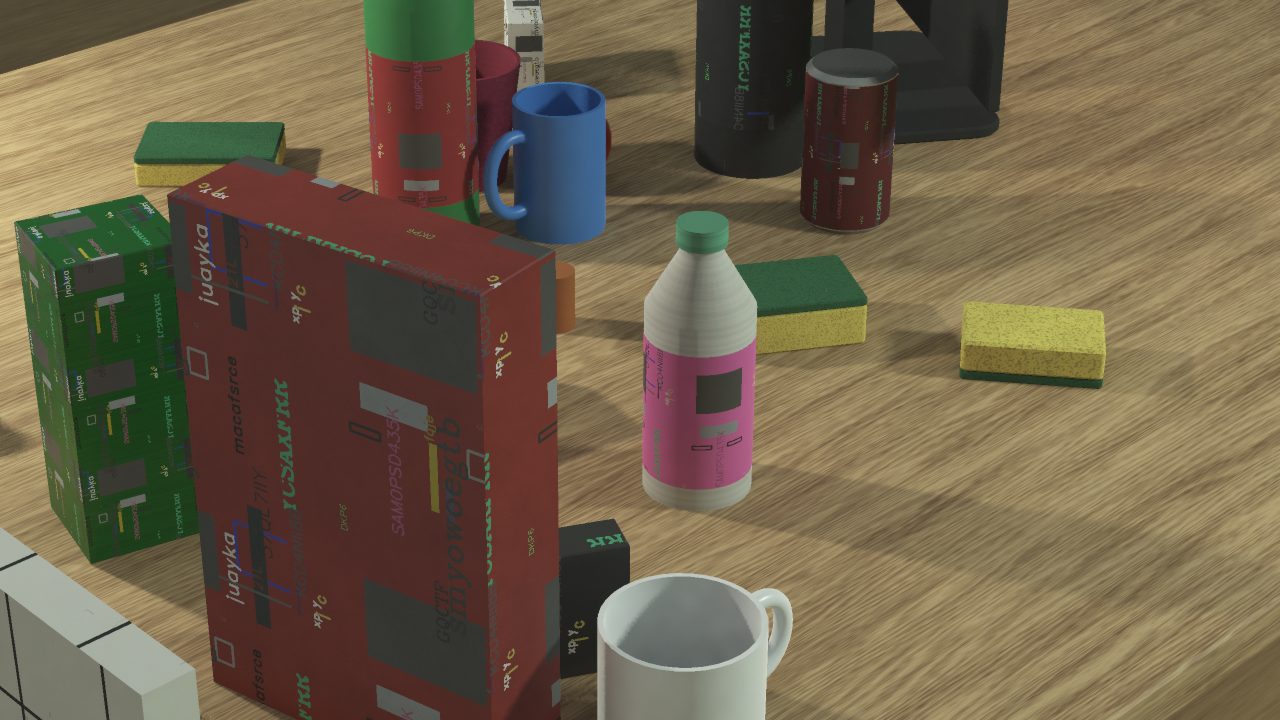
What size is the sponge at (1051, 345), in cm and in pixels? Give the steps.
Real size ≈ 9.2 cm
Edge pixels: (961, 339), (1105, 350)
Size in the image = √((1105 - 961)² + (350 - 339)²) = 144 px
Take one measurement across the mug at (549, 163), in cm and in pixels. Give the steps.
Real size ≈ 8.9 cm
Edge pixels: (485, 163), (604, 163)
Size in the image = 604 - 485 = 119 px
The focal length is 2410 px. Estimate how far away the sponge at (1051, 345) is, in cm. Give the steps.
Depth = focal length · real size / size in the image = 2410 · 9.2 / 144 = 154.0 cm
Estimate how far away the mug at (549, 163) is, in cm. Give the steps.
Depth = focal length · real size / size in the image = 2410 · 8.9 / 119 = 180.2 cm
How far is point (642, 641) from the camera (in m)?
1.235
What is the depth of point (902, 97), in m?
1.962
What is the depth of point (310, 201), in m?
1.130
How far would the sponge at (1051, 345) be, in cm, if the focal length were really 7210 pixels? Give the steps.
Depth = focal length · real size / size in the image = 7210 · 9.2 / 144 = 460.6 cm
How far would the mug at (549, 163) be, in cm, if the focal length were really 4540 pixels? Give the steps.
Depth = focal length · real size / size in the image = 4540 · 8.9 / 119 = 339.5 cm
